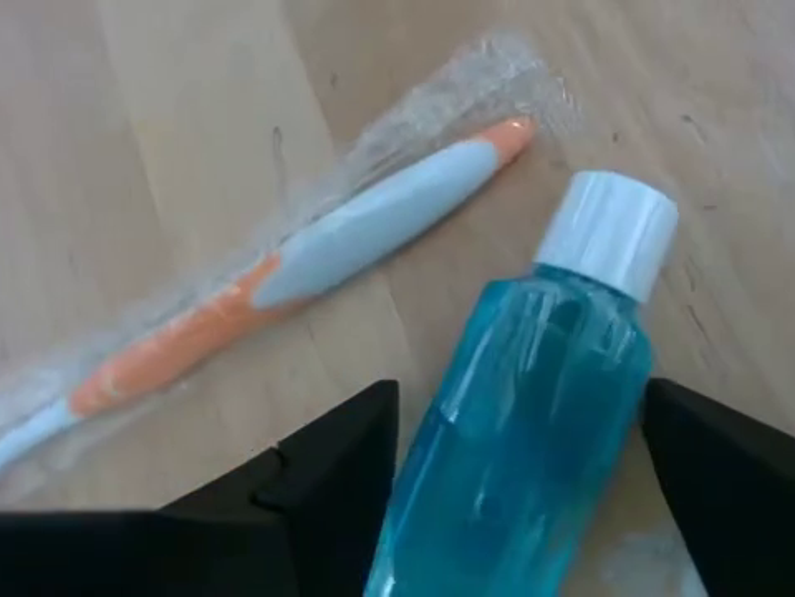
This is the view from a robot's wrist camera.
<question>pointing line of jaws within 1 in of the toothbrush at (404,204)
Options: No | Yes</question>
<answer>No</answer>
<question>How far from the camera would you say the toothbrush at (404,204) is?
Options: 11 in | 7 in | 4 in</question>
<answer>4 in</answer>
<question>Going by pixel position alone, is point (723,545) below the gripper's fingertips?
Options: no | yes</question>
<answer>yes</answer>
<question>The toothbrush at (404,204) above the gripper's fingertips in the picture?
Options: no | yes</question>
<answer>yes</answer>
